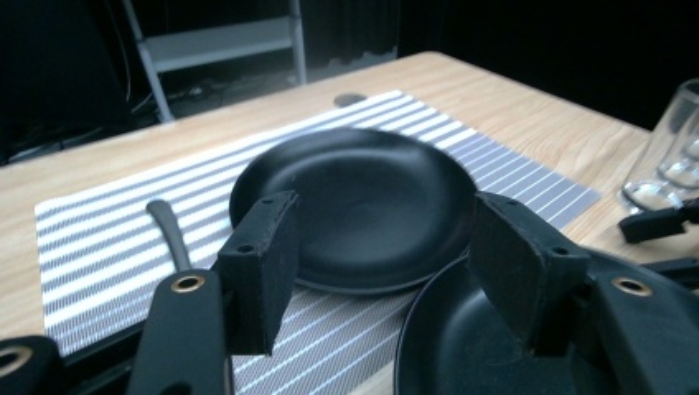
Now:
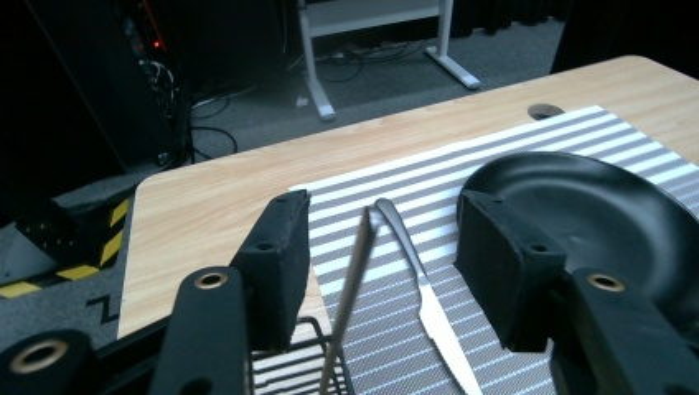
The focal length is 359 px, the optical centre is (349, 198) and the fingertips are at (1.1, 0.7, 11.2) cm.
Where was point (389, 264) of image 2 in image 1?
[151, 271]
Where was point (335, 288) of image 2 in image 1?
[65, 316]
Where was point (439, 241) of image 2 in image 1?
[219, 233]
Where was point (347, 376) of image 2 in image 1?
out of view
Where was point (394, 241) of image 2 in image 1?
[163, 243]
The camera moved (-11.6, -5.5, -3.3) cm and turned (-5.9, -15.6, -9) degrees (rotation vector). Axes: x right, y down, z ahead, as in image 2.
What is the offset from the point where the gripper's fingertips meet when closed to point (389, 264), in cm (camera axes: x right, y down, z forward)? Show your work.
Match in image 1: (151, 271)
Lens distortion: small
Corrected for the turn = (151, 271) rotated by (5.9, 15.6, 9) degrees = (260, 207)
Parallax in x = 260 - 389 = -129 px
Pixels from centre = 260 - 349 = -89 px
Depth = (focal length * move right - pixels from centre * move ahead) / parallax = (359 * (-11.6) - (-89) * (-3.3)) / (-129) = (-4164.4 - 293.7) / (-129) = -4458.1 / (-129) = 34.6 cm
Right of the camera = (x - centre x) * depth / focal length = (389 - 349) * 34.6 / 359 = 3.9 cm
Down from the camera = (y - centre y) * depth / focal length = (264 - 198) * 34.6 / 359 = 6.4 cm
Offset = (right, down, depth) - fingertips = (3.9, 6.4, 34.6) - (1.1, 0.7, 11.2) = (2.8, 5.7, 23.4) cm
Between the fingers? no
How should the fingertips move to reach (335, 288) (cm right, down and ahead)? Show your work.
Match in image 1: (65, 316)
Lens distortion: small
Corrected for the turn = (65, 316) rotated by (5.9, 15.6, 9) degrees = (193, 231)
Parallax in x = 193 - 335 = -142 px
Pixels from centre = 193 - 349 = -156 px
Depth = (focal length * move right - pixels from centre * move ahead) / parallax = (359 * (-11.6) - (-156) * (-3.3)) / (-142) = (-4164.4 - 514.8) / (-142) = -4679.2 / (-142) = 33.0 cm
Right of the camera = (x - centre x) * depth / focal length = (335 - 349) * 33.0 / 359 = -1.3 cm
Down from the camera = (y - centre y) * depth / focal length = (288 - 198) * 33.0 / 359 = 8.3 cm
Offset = (right, down, depth) - fingertips = (-1.3, 8.3, 33.0) - (1.1, 0.7, 11.2) = (-2.4, 7.6, 21.8) cm
Between the fingers? no
